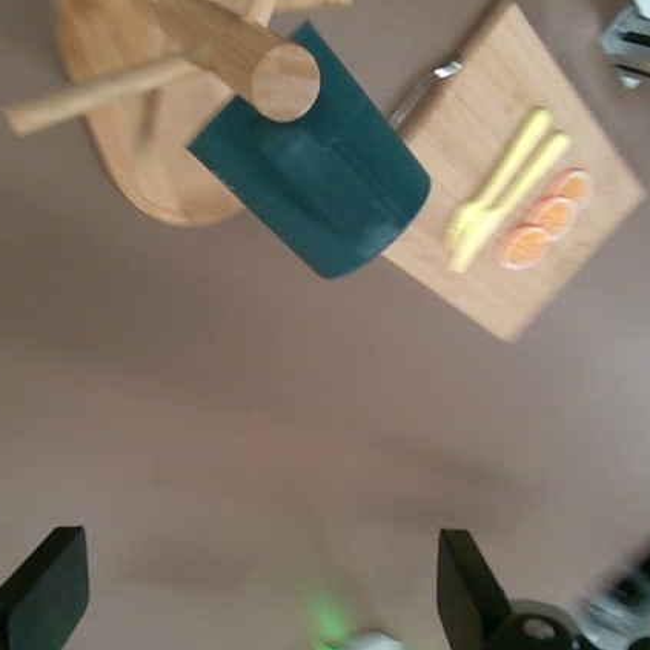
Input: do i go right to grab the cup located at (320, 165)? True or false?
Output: True.
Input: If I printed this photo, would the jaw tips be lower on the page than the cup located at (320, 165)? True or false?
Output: True.
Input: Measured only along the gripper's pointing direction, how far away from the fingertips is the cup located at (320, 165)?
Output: 0.083 m.
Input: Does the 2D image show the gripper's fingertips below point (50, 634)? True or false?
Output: False.
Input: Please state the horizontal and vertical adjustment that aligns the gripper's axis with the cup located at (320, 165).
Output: Right: 0.018 m, up: 0.124 m.
